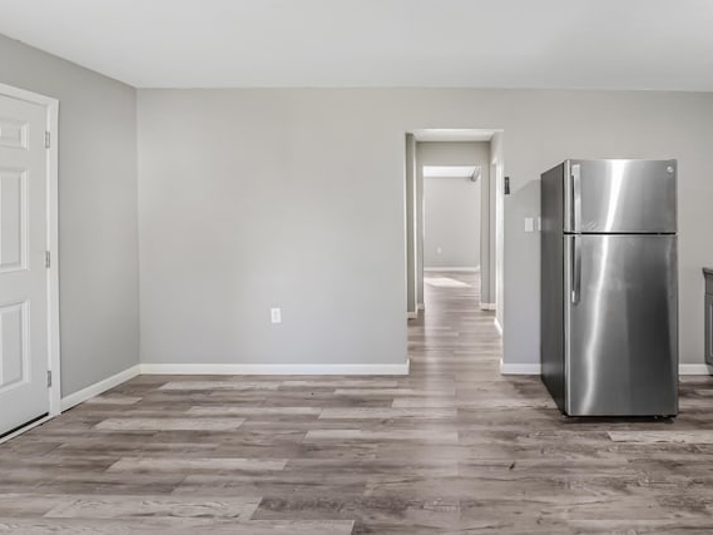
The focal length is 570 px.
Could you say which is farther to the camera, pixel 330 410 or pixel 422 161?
pixel 422 161

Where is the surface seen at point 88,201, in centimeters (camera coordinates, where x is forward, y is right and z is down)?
(389, -183, -45)

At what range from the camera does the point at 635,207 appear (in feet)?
11.1

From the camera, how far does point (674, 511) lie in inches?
91.5

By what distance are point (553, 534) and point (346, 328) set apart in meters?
2.58

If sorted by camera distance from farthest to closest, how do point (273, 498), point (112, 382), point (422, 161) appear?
point (422, 161) > point (112, 382) > point (273, 498)

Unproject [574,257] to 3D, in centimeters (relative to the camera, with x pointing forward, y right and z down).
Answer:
(343, 130, -6)

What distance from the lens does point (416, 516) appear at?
2.29 metres

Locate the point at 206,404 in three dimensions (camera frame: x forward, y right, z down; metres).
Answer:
(3.83, -1.01, 0.91)

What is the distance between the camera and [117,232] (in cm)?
426

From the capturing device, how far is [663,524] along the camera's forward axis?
7.30 ft

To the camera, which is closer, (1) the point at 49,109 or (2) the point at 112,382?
(1) the point at 49,109

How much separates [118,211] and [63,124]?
2.68ft

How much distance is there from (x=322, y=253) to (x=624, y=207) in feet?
7.16

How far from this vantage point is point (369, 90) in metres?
4.45

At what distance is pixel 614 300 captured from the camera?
3423mm

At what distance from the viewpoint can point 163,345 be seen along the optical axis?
461cm

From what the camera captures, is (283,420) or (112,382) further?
(112,382)

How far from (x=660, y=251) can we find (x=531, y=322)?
50.9 inches

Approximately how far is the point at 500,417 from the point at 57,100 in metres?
3.35

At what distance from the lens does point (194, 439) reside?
3.18 meters

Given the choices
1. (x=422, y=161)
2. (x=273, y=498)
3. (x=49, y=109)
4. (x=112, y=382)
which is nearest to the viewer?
(x=273, y=498)

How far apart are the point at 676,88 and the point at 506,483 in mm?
3375
